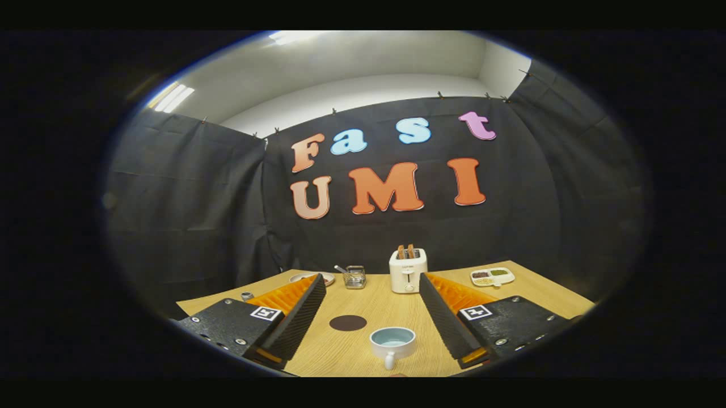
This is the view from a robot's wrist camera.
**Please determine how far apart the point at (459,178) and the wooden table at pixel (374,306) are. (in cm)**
approximately 78 cm

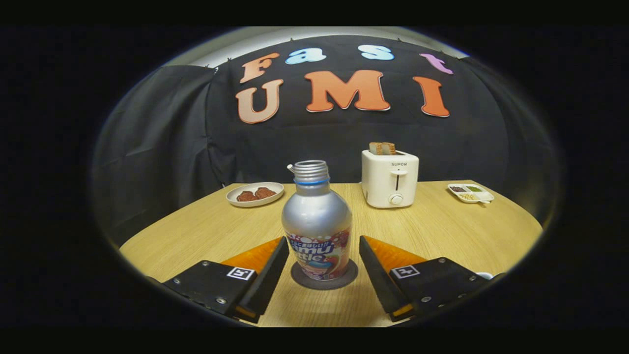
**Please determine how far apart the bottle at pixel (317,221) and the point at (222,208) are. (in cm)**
approximately 49 cm

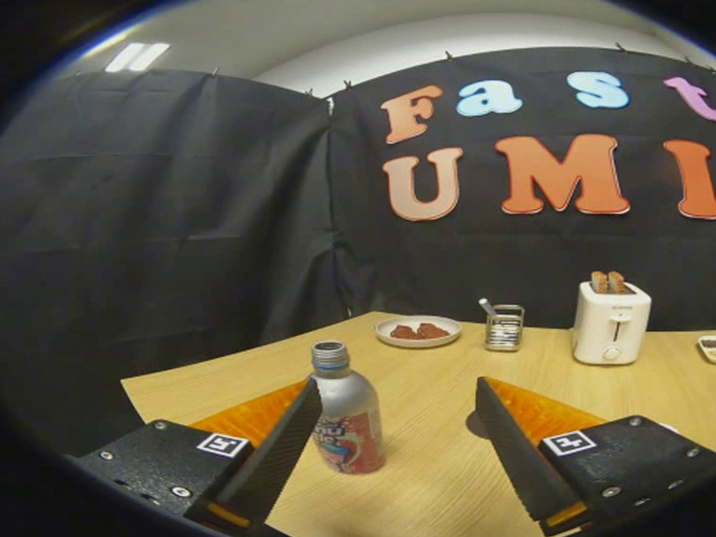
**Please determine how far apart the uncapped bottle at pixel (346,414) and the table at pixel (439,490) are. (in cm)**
approximately 14 cm

